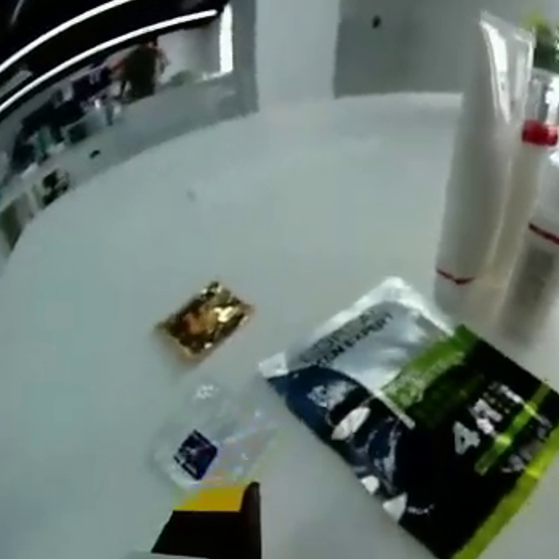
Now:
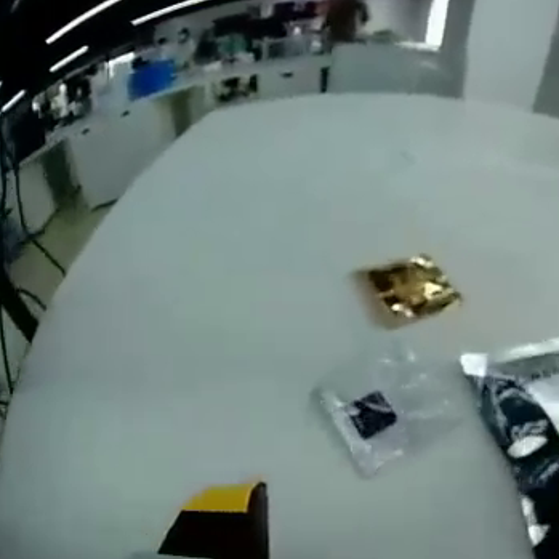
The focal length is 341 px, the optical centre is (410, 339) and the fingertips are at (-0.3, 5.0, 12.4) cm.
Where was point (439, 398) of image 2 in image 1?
[251, 412]
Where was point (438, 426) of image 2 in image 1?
[257, 440]
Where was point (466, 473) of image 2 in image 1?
[299, 474]
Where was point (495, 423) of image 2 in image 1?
[310, 415]
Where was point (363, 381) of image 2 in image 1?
[182, 427]
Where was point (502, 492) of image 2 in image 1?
[340, 479]
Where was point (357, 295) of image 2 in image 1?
[160, 348]
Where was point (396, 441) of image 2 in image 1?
[224, 470]
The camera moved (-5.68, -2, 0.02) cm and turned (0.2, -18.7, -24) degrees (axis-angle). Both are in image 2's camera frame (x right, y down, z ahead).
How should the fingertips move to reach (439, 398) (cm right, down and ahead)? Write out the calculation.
Match in image 1: (251, 412)
Lens distortion: too large to triangulate
Estimated depth ≈ 19.5 cm
Right of the camera = (x - centre x) × depth / focal length = (439 - 410) × 19.5 / 341 = 1.7 cm
Down from the camera = (y - centre y) × depth / focal length = (398 - 339) × 19.5 / 341 = 3.4 cm
Offset = (right, down, depth) - fingertips = (1.7, 3.4, 19.5) - (-0.3, 5.0, 12.4) = (2.0, -1.6, 7.1) cm
Between the fingers? no
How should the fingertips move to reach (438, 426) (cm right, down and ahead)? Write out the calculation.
Match in image 1: (257, 440)
Lens distortion: too large to triangulate
Estimated depth ≈ 18.3 cm
Right of the camera = (x - centre x) × depth / focal length = (438 - 410) × 18.3 / 341 = 1.5 cm
Down from the camera = (y - centre y) × depth / focal length = (426 - 339) × 18.3 / 341 = 4.7 cm
Offset = (right, down, depth) - fingertips = (1.5, 4.7, 18.3) - (-0.3, 5.0, 12.4) = (1.8, -0.3, 5.9) cm
Between the fingers? no
